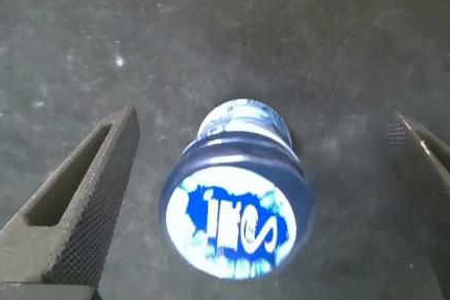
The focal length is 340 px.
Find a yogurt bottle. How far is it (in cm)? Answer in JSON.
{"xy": [236, 193], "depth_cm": 9.9}
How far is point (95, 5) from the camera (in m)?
0.17
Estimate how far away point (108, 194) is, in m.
0.10
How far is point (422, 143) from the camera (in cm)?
10.7
